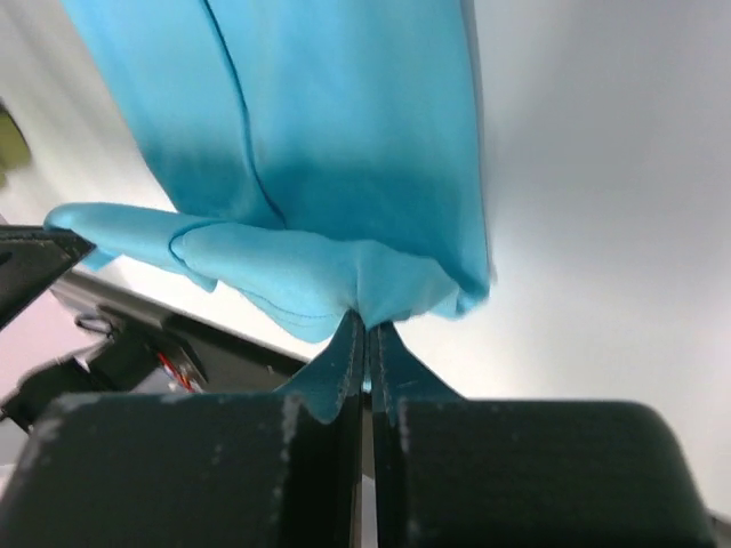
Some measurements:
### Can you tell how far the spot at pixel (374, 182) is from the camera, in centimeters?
Estimated at 20.4 cm.

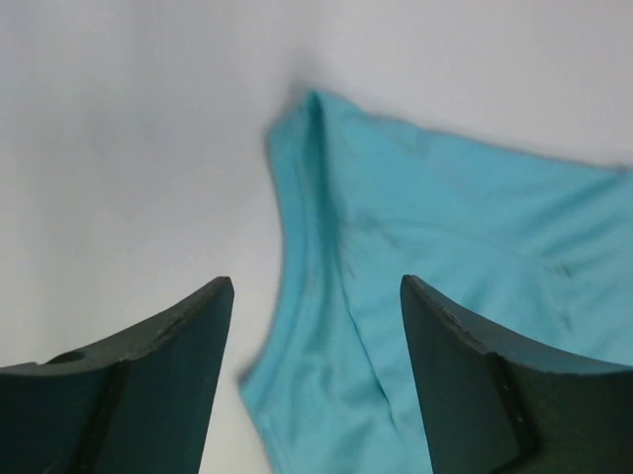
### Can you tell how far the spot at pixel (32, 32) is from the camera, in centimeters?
Estimated at 19.3 cm.

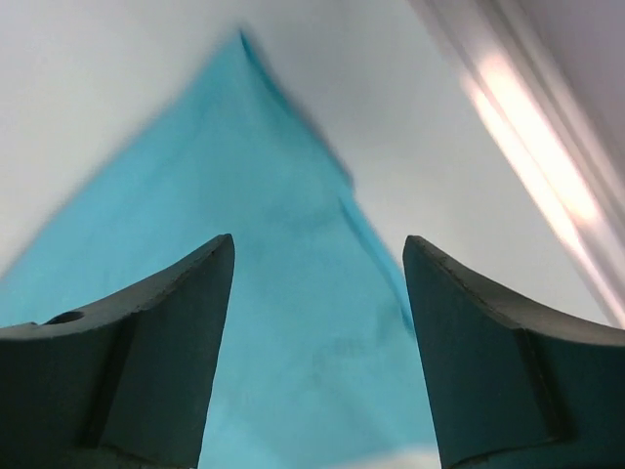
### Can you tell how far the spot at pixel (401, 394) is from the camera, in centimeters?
Estimated at 29.7 cm.

